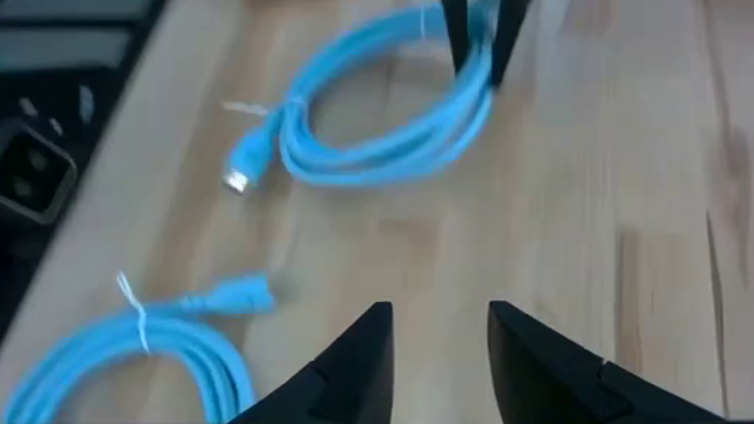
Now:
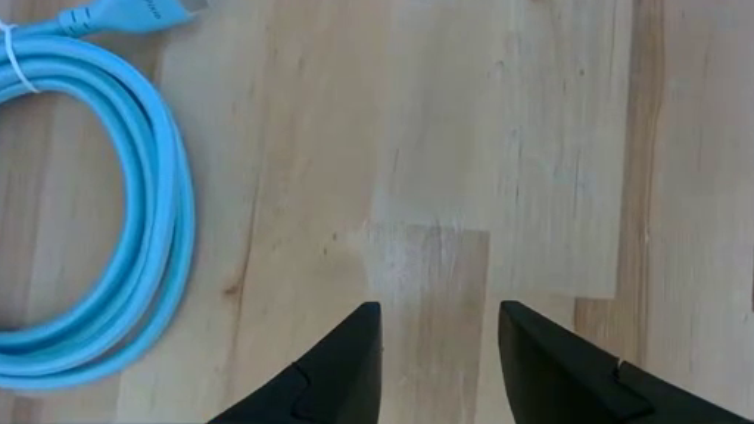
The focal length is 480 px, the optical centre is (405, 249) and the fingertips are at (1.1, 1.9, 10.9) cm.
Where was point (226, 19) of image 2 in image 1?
[300, 307]
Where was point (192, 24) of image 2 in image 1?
[275, 312]
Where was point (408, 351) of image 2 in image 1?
out of view
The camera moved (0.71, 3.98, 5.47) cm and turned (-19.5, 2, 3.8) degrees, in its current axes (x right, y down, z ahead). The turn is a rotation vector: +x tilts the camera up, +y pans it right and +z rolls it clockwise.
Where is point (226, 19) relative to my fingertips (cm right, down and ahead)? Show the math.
In image 1: (300, 307)
Lens distortion: small
With the camera's turn undone = (300, 307) rotated by (19.5, -2, -3.8) degrees = (279, 149)
Parallax in y = 149 - 19 = 130 px
Pixels from centre = 149 - 249 = -100 px
Depth = (focal length * move down - pixels from centre * move ahead) / parallax = (480 * 3.98 - (-100) * 5.47) / 130 = (1910.4 - (-547)) / 130 = 2457.4 / 130 = 18.9 cm
Right of the camera ≈ -7.2 cm
Down from the camera ≈ -9.1 cm
Offset = (right, down, depth) - fingertips = (-7.2, -9.1, 18.9) - (1.1, 1.9, 10.9) = (-8.3, -11.0, 8.0) cm
Would the fingertips close on that exact spot? no
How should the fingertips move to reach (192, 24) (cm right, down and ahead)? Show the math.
In image 1: (275, 312)
Lens distortion: small
With the camera's turn undone = (275, 312) rotated by (19.5, -2, -3.8) degrees = (254, 156)
Parallax in y = 156 - 24 = 132 px
Pixels from centre = 156 - 249 = -93 px
Depth = (focal length * move down - pixels from centre * move ahead) / parallax = (480 * 3.98 - (-93) * 5.47) / 132 = (1910.4 - (-508.71)) / 132 = 2419.11 / 132 = 18.3 cm
Right of the camera = (x - centre x) * depth / focal length = (192 - 405) * 18.3 / 480 = -8.1 cm
Down from the camera = (y - centre y) * depth / focal length = (24 - 249) * 18.3 / 480 = -8.6 cm
Offset = (right, down, depth) - fingertips = (-8.1, -8.6, 18.3) - (1.1, 1.9, 10.9) = (-9.2, -10.5, 7.4) cm
Would the fingertips close on that exact spot? no
